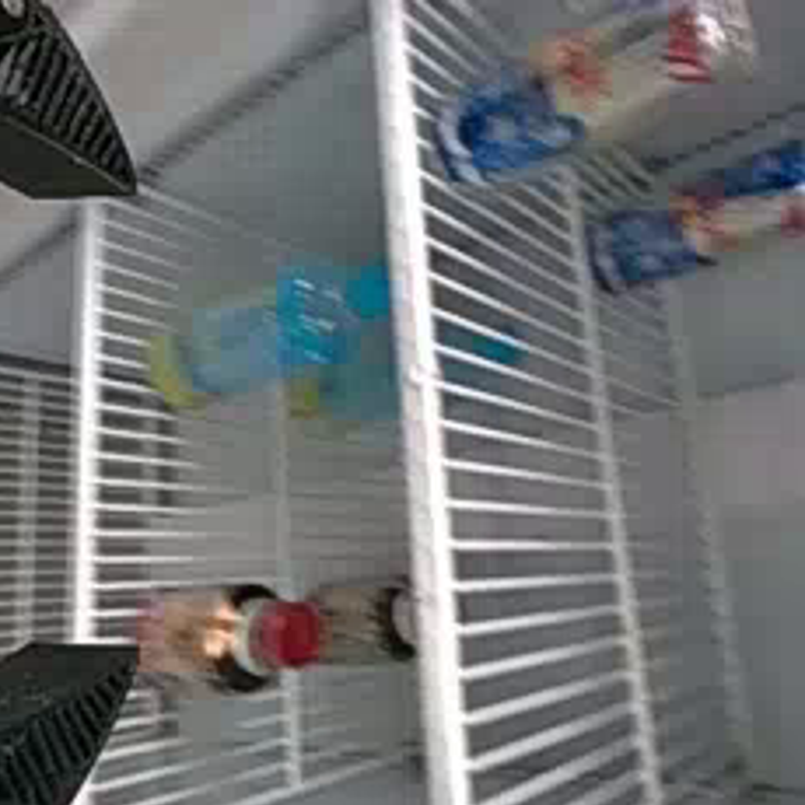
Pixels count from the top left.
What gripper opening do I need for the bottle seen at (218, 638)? 58 mm.
